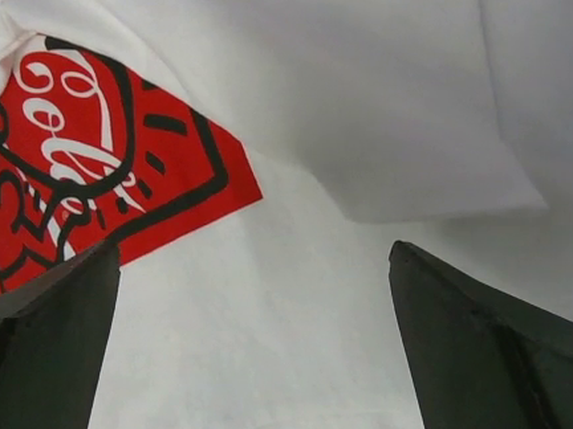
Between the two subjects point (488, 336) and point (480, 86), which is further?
point (480, 86)

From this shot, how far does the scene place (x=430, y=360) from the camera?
0.121 m

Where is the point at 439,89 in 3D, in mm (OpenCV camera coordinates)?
(44, -36, 150)

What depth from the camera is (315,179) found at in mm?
181

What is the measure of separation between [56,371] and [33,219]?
0.223 meters

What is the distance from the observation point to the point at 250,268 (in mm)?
208

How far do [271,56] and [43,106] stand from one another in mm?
155

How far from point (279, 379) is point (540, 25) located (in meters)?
0.153

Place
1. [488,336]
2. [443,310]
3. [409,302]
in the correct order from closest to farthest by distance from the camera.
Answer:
[488,336] < [443,310] < [409,302]

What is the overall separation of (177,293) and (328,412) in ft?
0.279

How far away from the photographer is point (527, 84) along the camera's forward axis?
0.138m

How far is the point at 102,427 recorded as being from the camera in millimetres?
299

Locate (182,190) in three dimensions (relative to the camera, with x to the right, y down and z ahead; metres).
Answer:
(-0.045, -0.011, 0.221)

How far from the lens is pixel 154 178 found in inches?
9.07

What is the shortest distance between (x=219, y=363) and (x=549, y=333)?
0.167 metres

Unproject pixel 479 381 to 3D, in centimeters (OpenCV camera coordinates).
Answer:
(3.4, 3.0, 9.5)

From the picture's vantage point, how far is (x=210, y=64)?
19.3 centimetres

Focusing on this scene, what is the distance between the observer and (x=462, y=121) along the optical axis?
149 millimetres

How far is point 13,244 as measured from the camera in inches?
12.65

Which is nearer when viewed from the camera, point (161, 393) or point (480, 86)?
point (480, 86)

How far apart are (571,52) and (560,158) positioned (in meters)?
0.027

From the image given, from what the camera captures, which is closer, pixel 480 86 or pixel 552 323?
pixel 552 323

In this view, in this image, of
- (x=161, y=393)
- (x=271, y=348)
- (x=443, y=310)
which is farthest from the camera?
(x=161, y=393)
